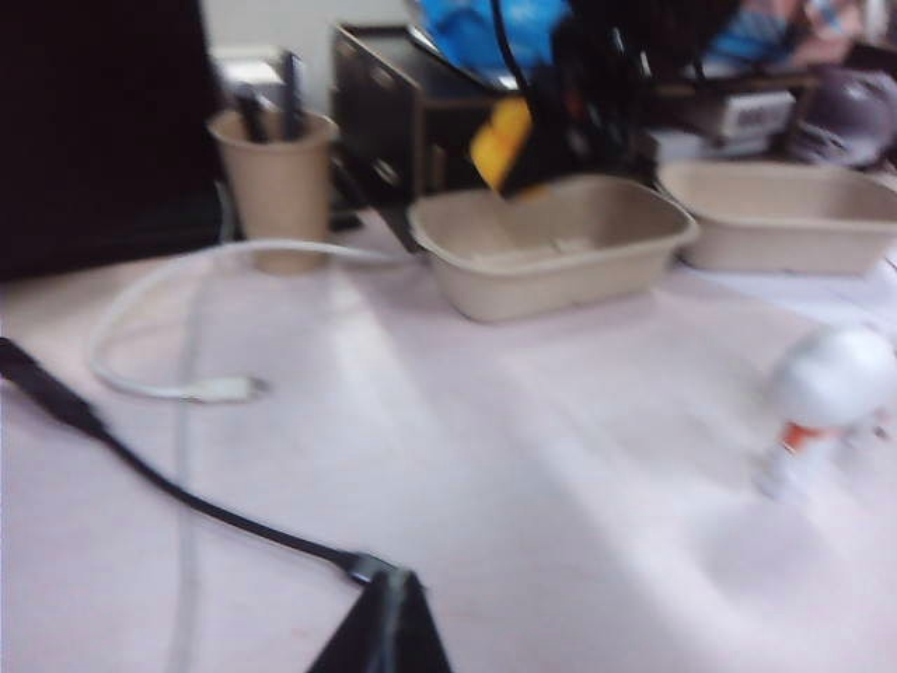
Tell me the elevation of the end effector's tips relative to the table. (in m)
0.138 meters
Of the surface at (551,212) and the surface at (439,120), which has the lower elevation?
the surface at (551,212)
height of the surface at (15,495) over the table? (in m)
0.000 meters
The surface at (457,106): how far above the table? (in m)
0.107 meters
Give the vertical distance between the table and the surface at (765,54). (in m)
0.125 meters
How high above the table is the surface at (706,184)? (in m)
0.033 meters
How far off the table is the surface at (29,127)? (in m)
0.114 meters
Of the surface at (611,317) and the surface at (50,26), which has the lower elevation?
the surface at (611,317)
